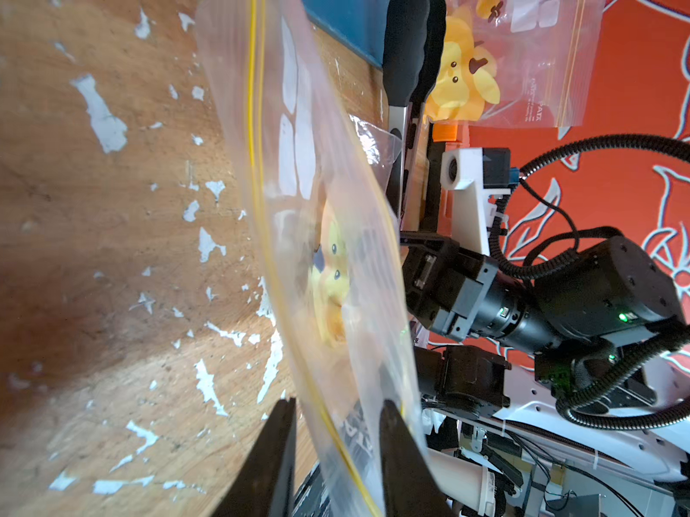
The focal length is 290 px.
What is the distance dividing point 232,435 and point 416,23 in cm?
28.1

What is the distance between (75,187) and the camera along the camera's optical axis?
3.18 inches

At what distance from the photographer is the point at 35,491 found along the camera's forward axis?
0.269ft

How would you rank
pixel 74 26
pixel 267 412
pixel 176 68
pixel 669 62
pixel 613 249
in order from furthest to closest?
pixel 669 62 > pixel 613 249 > pixel 267 412 > pixel 176 68 > pixel 74 26

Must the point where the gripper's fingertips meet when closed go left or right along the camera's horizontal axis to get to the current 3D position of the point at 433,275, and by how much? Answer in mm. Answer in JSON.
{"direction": "right", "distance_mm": 77}

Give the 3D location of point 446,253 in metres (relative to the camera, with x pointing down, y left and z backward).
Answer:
(-0.005, -0.086, -0.247)

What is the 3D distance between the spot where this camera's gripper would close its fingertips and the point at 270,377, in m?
0.093

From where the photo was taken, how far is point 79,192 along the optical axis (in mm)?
82

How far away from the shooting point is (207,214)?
12.2 centimetres

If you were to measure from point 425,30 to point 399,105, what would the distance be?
5.1cm

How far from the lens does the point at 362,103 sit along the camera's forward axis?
0.811 ft

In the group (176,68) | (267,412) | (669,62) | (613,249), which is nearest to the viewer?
(176,68)

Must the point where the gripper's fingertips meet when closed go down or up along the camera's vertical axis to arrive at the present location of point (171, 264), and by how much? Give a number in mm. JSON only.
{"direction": "up", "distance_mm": 46}

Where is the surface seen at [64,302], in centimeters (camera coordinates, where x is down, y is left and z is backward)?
(1.2, 8.1, -8.2)

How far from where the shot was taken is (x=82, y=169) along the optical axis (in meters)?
0.082

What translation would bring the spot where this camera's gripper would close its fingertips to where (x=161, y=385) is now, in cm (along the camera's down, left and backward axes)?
(-0.2, 6.9, -1.6)

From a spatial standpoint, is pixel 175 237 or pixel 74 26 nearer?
pixel 74 26

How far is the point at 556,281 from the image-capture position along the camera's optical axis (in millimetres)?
244

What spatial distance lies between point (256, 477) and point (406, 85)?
0.842 feet

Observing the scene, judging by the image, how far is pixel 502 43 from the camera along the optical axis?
0.390 m

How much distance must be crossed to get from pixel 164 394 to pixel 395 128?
0.247 m

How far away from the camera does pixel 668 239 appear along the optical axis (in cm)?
55.0

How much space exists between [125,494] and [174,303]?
0.065 meters

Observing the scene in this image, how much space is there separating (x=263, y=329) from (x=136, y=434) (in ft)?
0.228

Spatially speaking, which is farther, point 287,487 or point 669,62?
point 669,62

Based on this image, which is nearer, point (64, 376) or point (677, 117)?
point (64, 376)

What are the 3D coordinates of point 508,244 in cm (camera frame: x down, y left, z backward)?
(-3.0, -37.2, -67.0)
